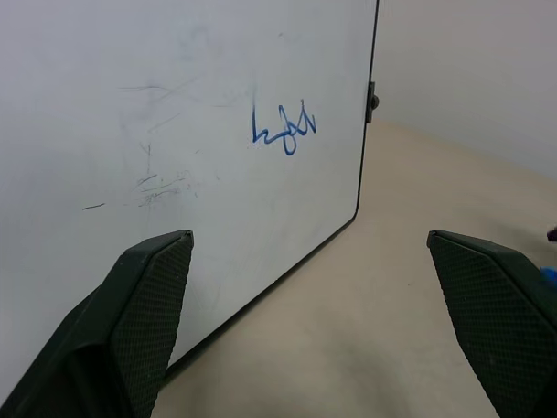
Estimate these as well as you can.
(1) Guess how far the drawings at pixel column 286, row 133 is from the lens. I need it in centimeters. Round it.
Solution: 20
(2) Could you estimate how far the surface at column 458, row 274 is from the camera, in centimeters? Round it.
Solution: 9
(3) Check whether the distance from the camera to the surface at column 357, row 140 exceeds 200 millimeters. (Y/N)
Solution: Y.
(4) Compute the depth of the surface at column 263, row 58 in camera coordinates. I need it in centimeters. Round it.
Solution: 17
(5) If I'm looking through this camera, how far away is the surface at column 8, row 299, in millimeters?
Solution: 95
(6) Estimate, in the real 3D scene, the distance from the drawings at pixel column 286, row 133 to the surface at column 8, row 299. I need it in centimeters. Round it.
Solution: 14
